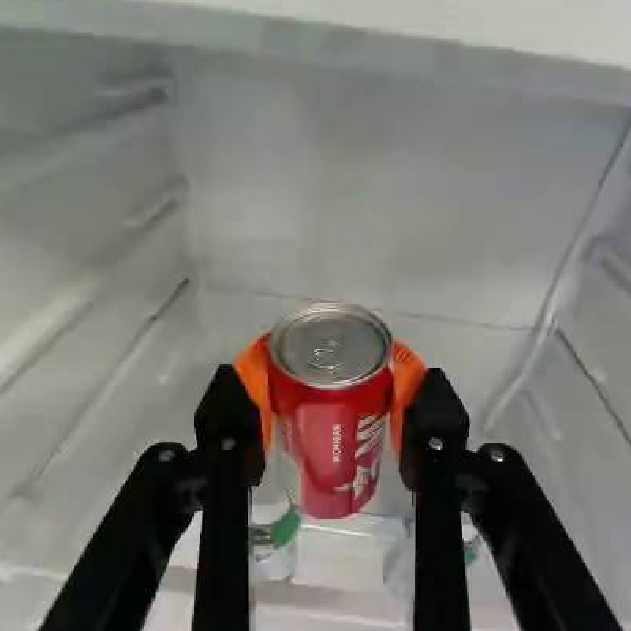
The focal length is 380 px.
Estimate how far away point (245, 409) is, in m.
0.144
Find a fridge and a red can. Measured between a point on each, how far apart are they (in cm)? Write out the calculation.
Fridge: pixel (125, 126), depth ≈ 24.8 cm
Red can: pixel (328, 350), depth ≈ 17.4 cm
Offset in the image plane ≈ 19.2 cm
Depth offset = 24.8 - 17.4 = 7.4 cm
Straight-line distance = √(offset in the image plane² + depth offset²) = √(19.2² + 7.4²) = 20.6 cm
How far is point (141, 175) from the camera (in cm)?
27.5
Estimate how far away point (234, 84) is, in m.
0.298
